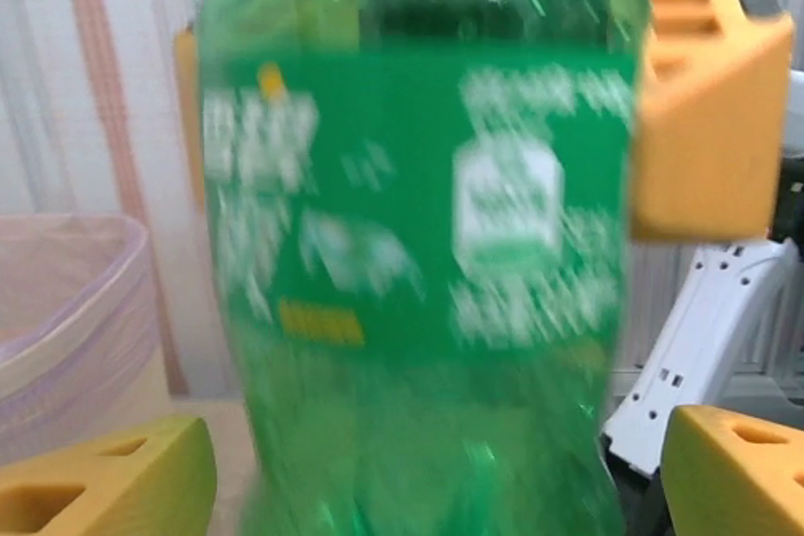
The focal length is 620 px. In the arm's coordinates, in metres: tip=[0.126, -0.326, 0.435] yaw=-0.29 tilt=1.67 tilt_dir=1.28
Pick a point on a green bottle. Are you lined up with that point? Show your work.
Green bottle: pixel (421, 23)
Where the gripper would land if it went straight down: (432, 436)
Error right in the image ≈ 0.002 m
Error up in the image ≈ -0.009 m (measured in the arm's xy plane; from this camera angle, the point appears above the landing spot)
Image right, in the arm's axes = (cos(yaw), sin(yaw)) = (cos(-0.29), sin(-0.29)) = (0.958, -0.286)
Image up, in the arm's axes = (-sin(yaw), cos(yaw)) = (0.286, 0.958)
Move = error right × image right + error up × image up = 0.002 × (0.958, -0.286) + (-0.009) × (0.286, 0.958) = (-0.001, -0.009) m
New position = tip + move = (0.126, -0.326) + (-0.001, -0.009) = (0.125, -0.335) m
Length of the move = √((-0.001)² + (-0.009)²) = 0.009 m
Lined up (within 0.02 m)? 0.009 < 0.02, so yes
